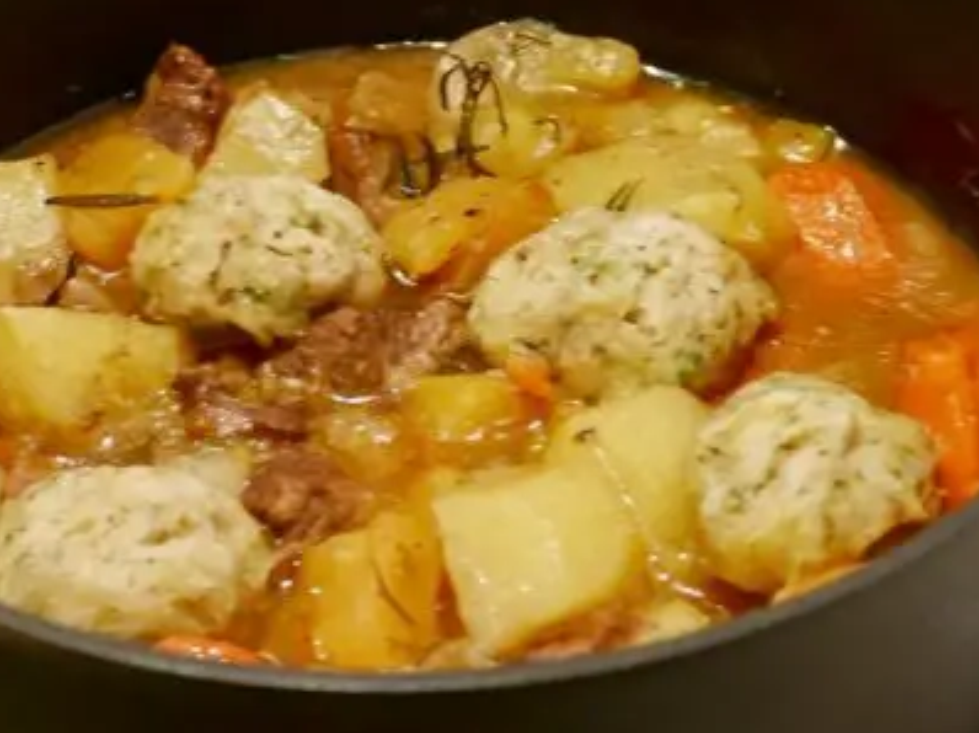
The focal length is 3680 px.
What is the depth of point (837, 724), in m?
0.53
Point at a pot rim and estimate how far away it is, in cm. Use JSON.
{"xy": [503, 675], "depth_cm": 49.8}
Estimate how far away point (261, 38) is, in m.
0.73
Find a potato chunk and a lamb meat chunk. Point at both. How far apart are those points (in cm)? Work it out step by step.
Potato chunk: at (677, 190), depth ~ 67.5 cm
Lamb meat chunk: at (375, 348), depth ~ 65.1 cm
Gap across the image ~ 6.2 cm
Depth gap = 67.5 - 65.1 = 2.4 cm
Distance = sqrt(gap across the image**2 + depth gap**2) = sqrt(6.2**2 + 2.4**2) = 6.6 cm
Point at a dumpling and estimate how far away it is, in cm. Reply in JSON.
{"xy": [124, 552], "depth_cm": 57.1}
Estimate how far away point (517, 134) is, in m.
0.70
